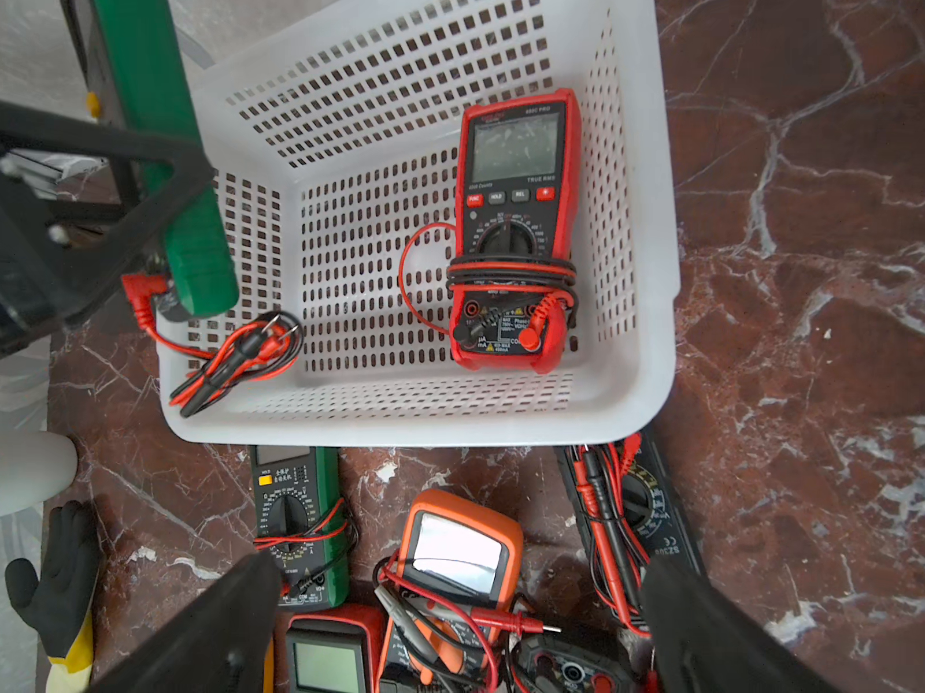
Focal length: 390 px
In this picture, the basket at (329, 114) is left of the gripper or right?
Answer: Left, I think.
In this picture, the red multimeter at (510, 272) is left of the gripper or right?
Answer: Right, I think.
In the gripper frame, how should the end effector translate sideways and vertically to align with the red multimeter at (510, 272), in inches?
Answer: Shift 1.2 inches right and 0.8 inches up.
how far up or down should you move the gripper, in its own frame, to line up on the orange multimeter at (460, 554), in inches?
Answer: The gripper should go 5.7 inches down.
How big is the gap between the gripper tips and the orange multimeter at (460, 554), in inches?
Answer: Distance is 7.3 inches.
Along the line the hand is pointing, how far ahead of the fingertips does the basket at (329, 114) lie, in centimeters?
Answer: Around 30.6 centimeters forward.
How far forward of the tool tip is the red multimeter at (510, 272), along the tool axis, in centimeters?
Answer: Something like 16.8 centimeters.
